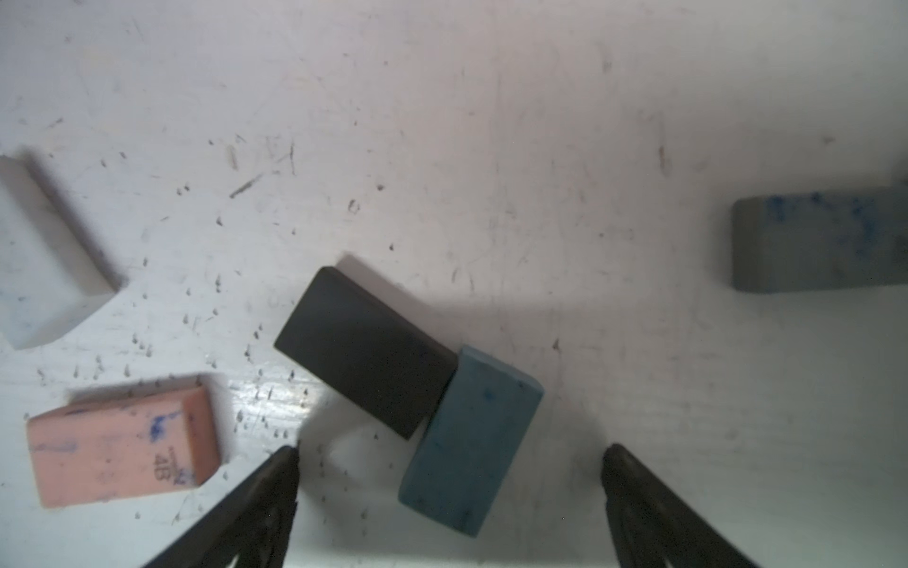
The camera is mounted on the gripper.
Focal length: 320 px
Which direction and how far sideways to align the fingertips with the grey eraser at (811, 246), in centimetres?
right 9.6 cm
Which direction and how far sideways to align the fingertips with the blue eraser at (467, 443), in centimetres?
right 0.4 cm
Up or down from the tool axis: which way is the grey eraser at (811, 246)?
up
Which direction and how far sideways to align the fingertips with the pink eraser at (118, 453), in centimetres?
left 9.2 cm
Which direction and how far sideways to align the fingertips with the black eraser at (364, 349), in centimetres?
left 2.5 cm
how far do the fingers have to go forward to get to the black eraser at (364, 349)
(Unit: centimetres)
0.8 cm
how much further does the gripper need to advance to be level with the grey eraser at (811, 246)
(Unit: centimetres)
1.8 cm
